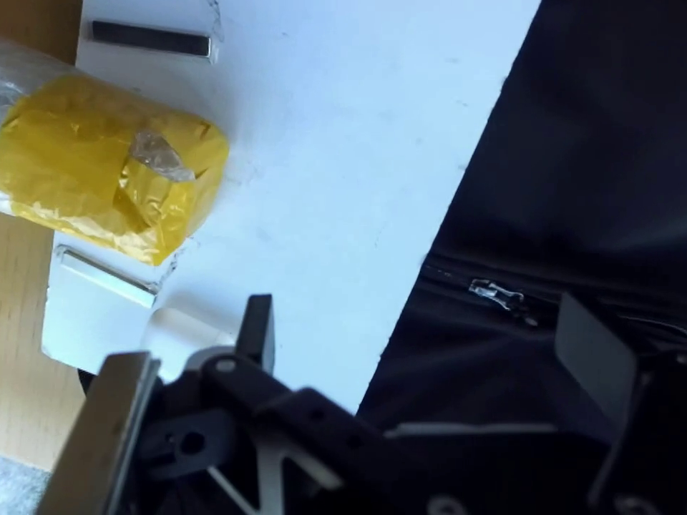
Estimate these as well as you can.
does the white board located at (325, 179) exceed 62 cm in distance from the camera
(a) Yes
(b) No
b
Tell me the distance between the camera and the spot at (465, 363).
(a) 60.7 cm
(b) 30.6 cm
b
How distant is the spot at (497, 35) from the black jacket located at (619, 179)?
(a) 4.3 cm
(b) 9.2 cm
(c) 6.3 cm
b
